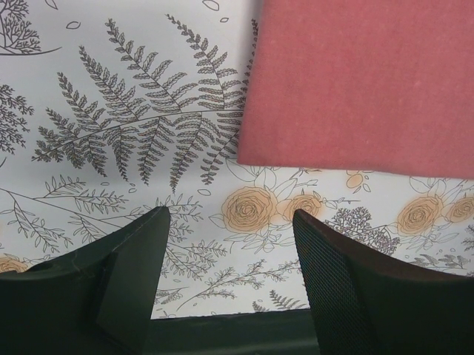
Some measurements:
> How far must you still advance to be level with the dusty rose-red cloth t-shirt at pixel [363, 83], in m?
0.061 m
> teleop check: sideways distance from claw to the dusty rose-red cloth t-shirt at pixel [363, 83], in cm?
7.3 cm to the right
